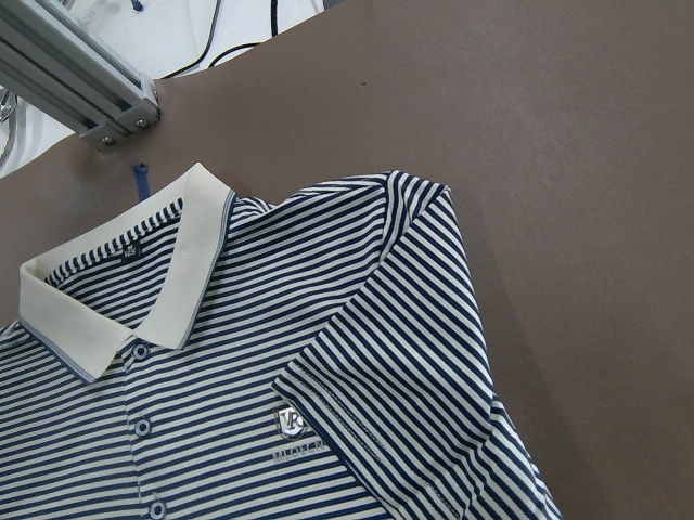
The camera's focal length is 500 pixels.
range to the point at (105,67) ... 13.5 in.
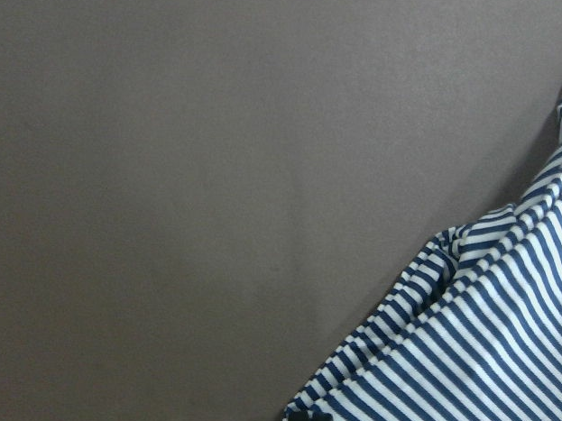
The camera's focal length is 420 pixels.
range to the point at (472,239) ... 6.9 in.
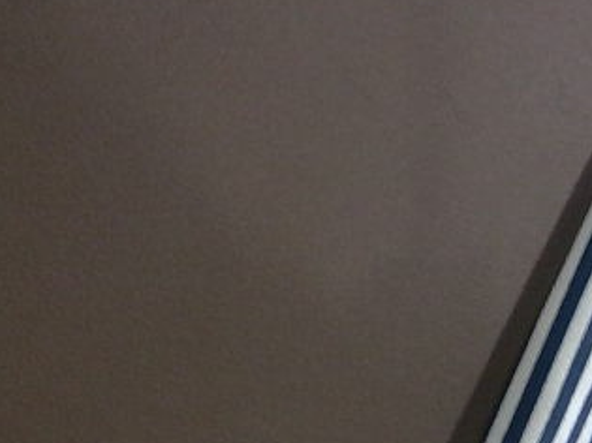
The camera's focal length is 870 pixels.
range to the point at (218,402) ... 6.3 in.
